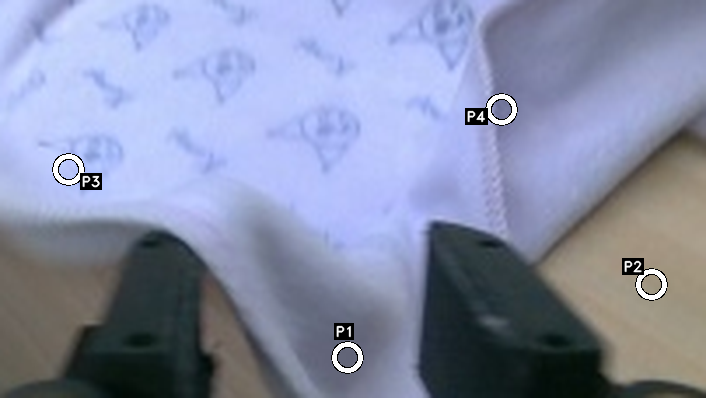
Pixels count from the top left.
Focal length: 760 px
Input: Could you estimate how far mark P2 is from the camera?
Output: Its depth is about 20.3 centimeters.
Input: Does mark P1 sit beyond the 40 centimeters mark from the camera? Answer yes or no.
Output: no
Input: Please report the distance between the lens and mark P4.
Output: Roughly 22.1 centimeters.
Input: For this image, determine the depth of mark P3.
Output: I'd say 23.6 centimeters.
